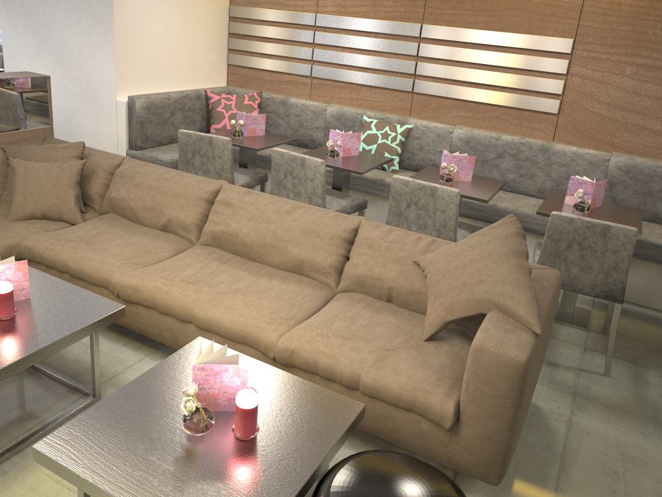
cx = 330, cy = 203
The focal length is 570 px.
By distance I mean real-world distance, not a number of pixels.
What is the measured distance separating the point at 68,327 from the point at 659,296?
3306mm

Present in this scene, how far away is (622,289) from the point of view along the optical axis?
2.66m

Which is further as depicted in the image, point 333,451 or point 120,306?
point 120,306

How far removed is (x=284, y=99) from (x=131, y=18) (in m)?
1.33

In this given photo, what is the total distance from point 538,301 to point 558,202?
1310 millimetres

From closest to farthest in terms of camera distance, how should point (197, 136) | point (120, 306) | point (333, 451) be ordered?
point (333, 451) < point (120, 306) < point (197, 136)

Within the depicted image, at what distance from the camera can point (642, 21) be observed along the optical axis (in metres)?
3.61

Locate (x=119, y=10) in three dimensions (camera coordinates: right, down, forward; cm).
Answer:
(-147, -135, 399)

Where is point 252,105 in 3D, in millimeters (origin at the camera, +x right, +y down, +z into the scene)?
(-653, -811, 4750)

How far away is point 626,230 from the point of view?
256 centimetres

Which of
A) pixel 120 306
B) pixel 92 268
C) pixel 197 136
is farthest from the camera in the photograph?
pixel 197 136

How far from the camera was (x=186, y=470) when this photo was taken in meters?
1.45

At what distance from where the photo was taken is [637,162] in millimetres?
3656

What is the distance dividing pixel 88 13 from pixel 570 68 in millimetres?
3372

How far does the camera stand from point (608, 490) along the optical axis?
2.08 metres

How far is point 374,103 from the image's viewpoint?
459 cm

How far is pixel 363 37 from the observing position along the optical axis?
448 cm

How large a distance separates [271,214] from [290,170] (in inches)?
28.3

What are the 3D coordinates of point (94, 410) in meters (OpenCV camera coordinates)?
(-0.67, 0.59, 1.63)

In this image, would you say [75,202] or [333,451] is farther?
[75,202]

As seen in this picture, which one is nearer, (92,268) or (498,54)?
(92,268)

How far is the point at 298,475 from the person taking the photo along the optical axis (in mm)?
1470

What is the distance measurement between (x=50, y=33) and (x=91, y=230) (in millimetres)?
2185
